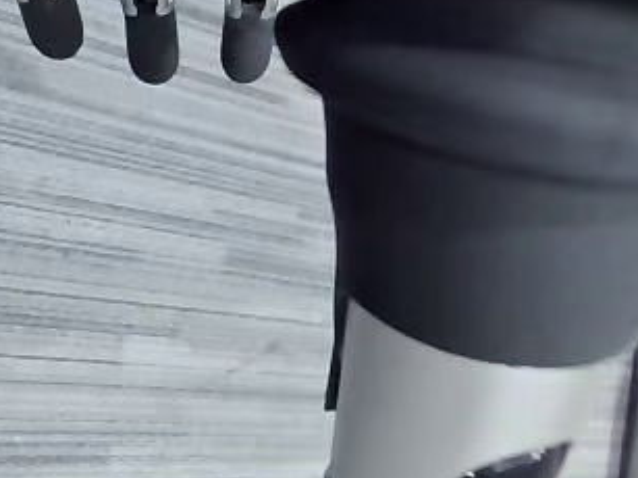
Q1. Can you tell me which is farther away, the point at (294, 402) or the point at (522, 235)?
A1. point at (294, 402)

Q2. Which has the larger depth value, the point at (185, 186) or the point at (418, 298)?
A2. point at (185, 186)

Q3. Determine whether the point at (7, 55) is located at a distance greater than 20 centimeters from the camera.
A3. yes

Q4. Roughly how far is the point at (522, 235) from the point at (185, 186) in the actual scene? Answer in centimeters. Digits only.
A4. 58.9

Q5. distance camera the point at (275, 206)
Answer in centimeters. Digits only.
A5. 68.7

